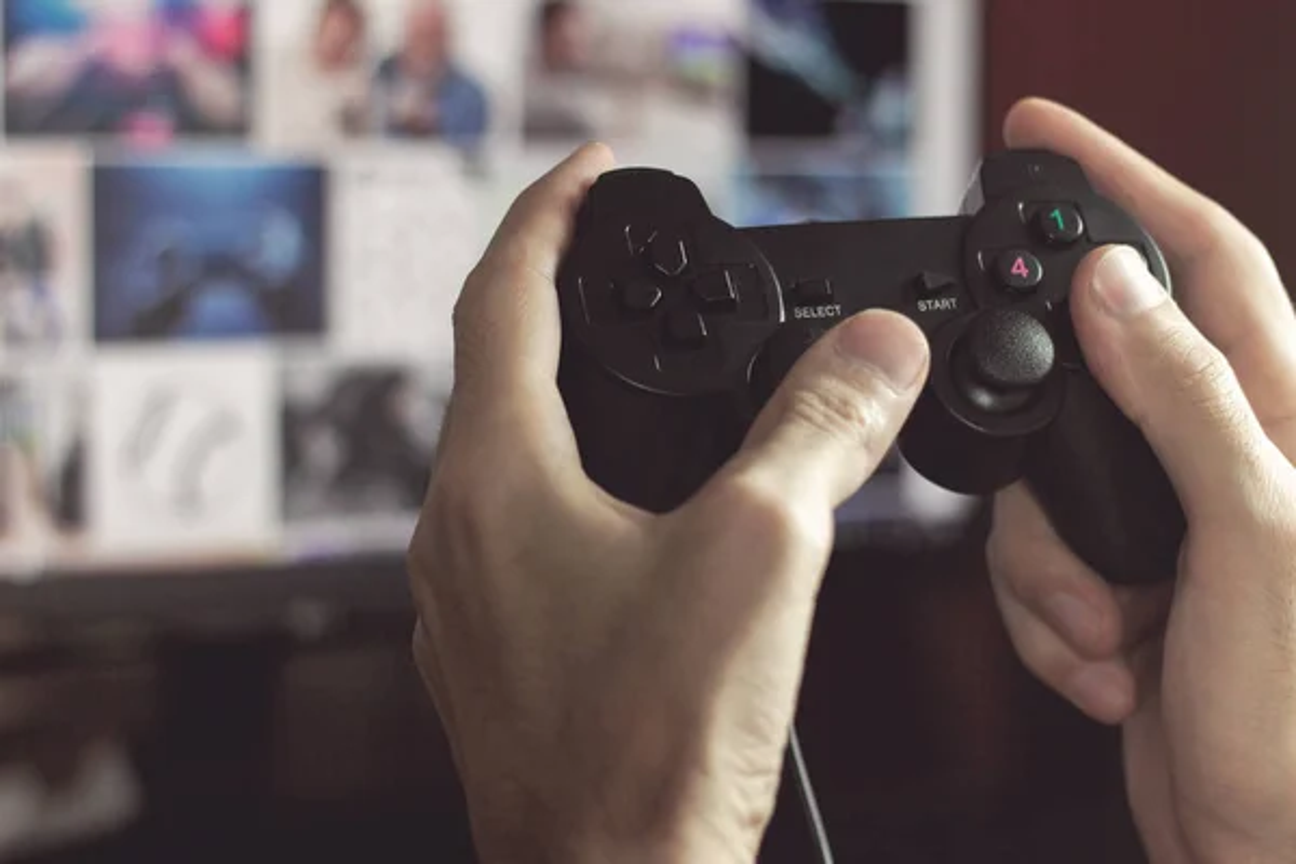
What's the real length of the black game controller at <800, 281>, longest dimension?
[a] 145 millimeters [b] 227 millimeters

a

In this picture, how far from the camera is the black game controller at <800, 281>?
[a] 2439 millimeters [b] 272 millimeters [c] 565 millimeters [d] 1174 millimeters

c

